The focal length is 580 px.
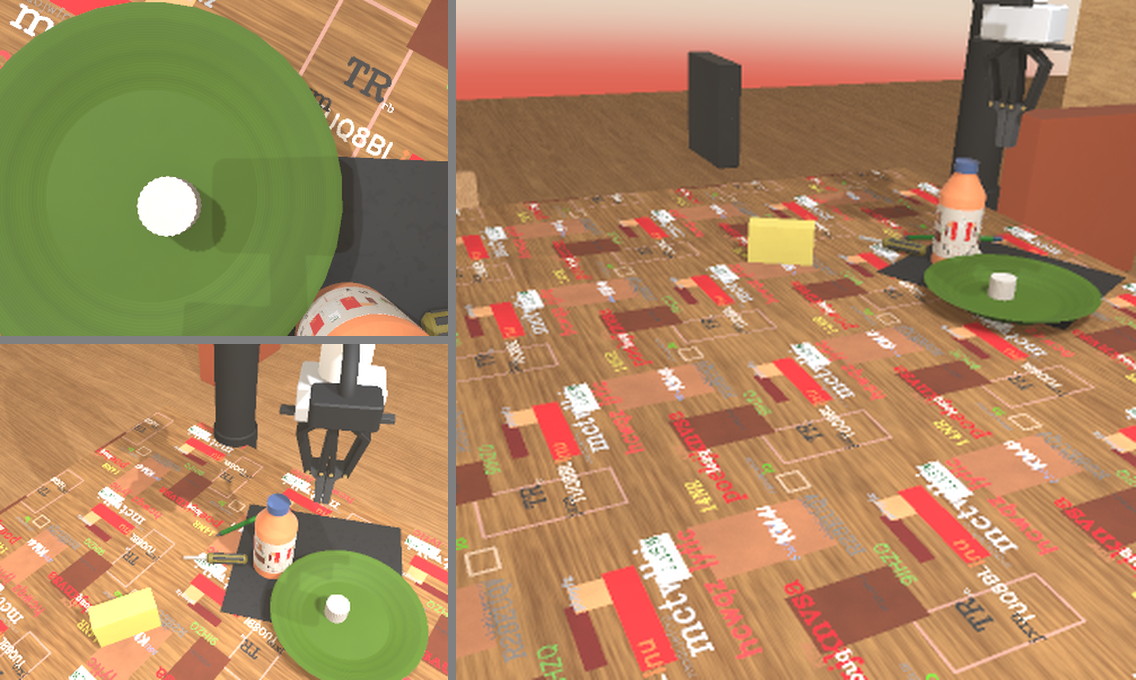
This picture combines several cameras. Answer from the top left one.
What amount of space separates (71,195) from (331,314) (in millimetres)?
158

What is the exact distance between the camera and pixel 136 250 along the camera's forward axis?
32.4 cm

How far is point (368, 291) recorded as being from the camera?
29.4 centimetres

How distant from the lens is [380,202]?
32.1 cm

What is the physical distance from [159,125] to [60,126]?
56mm

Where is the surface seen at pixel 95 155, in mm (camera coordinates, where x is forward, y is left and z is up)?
(327, 72, 7)

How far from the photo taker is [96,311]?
0.32 meters

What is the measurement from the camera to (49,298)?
1.045ft

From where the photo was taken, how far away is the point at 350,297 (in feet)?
0.91

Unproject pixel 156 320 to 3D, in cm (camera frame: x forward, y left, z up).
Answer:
(31.8, 3.7, -8.3)

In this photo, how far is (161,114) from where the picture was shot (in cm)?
32.6

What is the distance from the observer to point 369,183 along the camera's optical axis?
0.32m

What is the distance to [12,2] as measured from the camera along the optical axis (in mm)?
339

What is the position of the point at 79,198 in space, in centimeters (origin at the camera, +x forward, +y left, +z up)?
(32.7, 8.1, -1.7)
